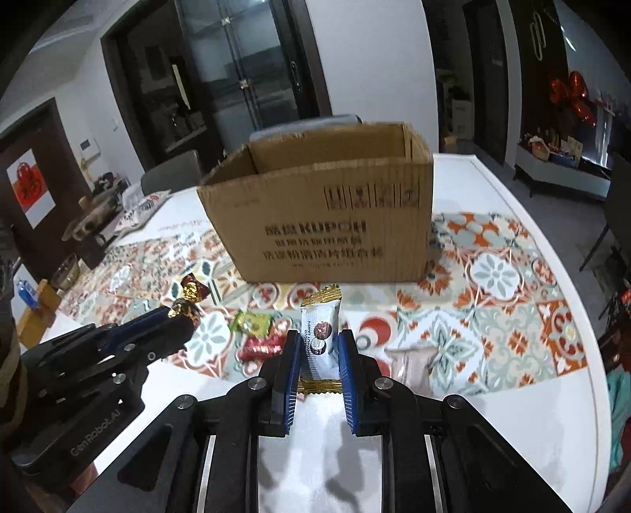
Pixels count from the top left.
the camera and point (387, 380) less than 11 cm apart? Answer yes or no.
yes
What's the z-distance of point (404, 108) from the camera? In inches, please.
41.0 in
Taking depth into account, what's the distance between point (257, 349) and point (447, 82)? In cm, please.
389.2 cm
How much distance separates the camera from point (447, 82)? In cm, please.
226.8 cm
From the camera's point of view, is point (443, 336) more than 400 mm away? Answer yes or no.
no
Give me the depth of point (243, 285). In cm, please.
32.9 cm
